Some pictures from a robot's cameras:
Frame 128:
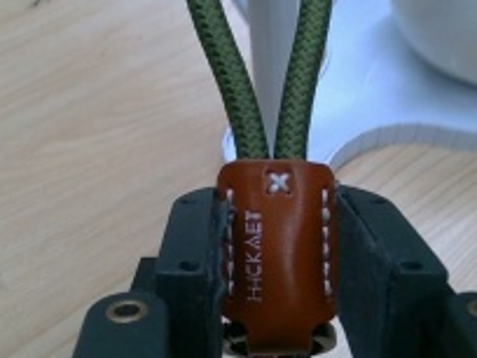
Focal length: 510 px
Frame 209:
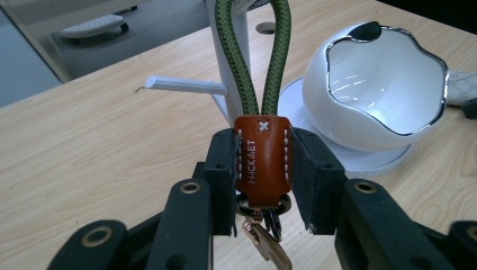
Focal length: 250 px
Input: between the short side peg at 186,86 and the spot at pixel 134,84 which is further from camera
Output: The spot at pixel 134,84.
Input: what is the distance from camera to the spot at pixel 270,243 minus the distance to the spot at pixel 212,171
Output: 0.023m.
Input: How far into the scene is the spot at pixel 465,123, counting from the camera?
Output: 0.299m.
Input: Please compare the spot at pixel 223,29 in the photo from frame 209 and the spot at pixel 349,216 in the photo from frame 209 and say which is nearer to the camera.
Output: The spot at pixel 349,216 in the photo from frame 209.
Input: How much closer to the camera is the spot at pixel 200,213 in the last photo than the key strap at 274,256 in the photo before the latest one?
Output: 0.036m.
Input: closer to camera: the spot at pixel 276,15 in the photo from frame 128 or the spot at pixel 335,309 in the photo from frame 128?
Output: The spot at pixel 335,309 in the photo from frame 128.
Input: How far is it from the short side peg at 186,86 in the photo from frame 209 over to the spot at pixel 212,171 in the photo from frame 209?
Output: 0.086m.
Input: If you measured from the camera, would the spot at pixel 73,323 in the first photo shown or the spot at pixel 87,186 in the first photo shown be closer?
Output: The spot at pixel 73,323 in the first photo shown.
